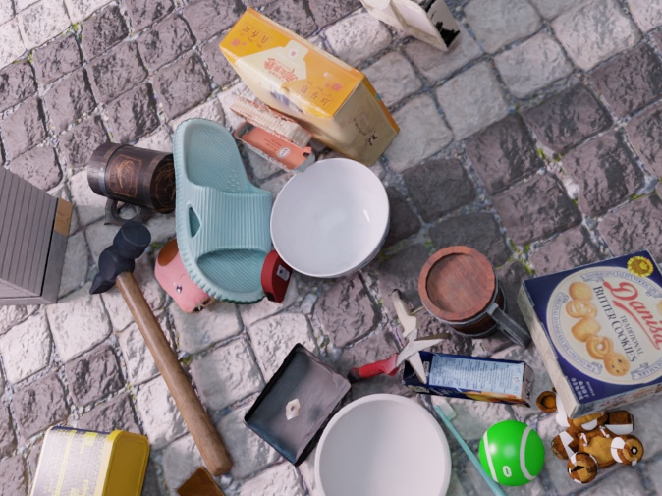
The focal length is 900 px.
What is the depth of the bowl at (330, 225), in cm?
106.2
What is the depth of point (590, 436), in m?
0.870
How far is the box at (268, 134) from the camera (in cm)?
111.3
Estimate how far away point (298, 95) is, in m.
1.059
